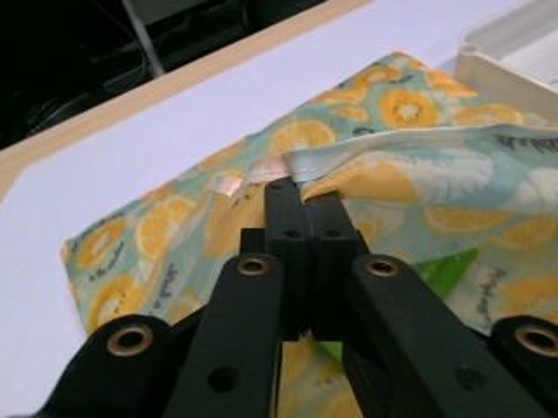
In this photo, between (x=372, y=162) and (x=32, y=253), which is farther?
(x=32, y=253)

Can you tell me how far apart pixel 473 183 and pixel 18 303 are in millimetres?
314

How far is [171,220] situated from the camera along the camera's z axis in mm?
262

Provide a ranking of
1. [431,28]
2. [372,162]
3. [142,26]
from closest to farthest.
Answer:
[372,162]
[431,28]
[142,26]

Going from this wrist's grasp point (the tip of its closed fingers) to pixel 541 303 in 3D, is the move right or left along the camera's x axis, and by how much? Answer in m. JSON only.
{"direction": "right", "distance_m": 0.121}

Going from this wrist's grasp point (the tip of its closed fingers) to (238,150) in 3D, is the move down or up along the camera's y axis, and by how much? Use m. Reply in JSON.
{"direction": "up", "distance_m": 0.048}

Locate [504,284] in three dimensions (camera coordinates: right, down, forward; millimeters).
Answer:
(112, 38, 188)

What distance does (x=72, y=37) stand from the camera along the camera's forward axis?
4.780 feet

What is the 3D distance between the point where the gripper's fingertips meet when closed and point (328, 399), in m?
0.115

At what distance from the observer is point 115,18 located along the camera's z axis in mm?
1768

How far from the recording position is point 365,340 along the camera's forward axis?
0.074m

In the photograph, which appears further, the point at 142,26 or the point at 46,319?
the point at 142,26

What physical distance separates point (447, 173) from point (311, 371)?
0.381ft

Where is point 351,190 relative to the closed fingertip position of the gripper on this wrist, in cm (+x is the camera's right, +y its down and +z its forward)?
(1.5, -0.8, 0.7)

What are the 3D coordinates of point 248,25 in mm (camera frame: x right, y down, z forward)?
(-91, -550, 1127)

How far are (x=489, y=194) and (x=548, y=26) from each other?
35.5 centimetres

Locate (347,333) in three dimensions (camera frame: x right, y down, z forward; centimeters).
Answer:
(1.5, 2.7, 8.2)

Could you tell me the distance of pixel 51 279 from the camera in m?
0.290

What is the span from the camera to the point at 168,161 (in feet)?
1.170

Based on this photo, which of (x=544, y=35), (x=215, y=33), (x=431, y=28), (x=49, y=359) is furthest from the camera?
(x=215, y=33)

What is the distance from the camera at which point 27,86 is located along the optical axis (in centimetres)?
171.1

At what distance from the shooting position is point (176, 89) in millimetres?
472

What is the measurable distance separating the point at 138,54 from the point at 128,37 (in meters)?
0.090

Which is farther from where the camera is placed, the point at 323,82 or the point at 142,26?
the point at 142,26

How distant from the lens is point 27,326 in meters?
0.266

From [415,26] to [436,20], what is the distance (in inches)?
1.05

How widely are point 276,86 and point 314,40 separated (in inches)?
3.77
